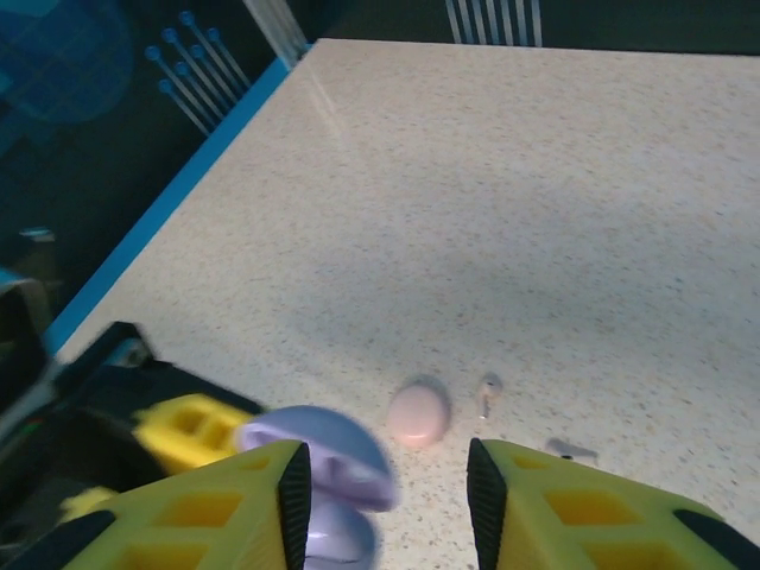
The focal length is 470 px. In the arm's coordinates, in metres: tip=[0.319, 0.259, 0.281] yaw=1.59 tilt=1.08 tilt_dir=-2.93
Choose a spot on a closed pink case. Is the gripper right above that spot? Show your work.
Closed pink case: at (418, 413)
Going straight down, the gripper lands at: (528, 554)
Offset right in the picture ≈ -0.064 m
Offset up in the picture ≈ 0.096 m
Picture right, in the arm's axes = (cos(yaw), sin(yaw)) = (cos(1.59), sin(1.59)) = (-0.019, 1.000)
Picture up, in the arm's axes = (-sin(yaw), cos(yaw)) = (-1.000, -0.019)
Move = offset right × picture right + offset up × picture up = -0.064 × (-0.019, 1.000) + 0.096 × (-1.000, -0.019) = (-0.095, -0.066) m
Goal = tip + move = (0.319, 0.259) + (-0.095, -0.066) = (0.224, 0.193) m
Distance to move = √((-0.095)² + (-0.066)²) = 0.116 m
Lined up (within 0.02 m)? 0.116 ≥ 0.02, so no
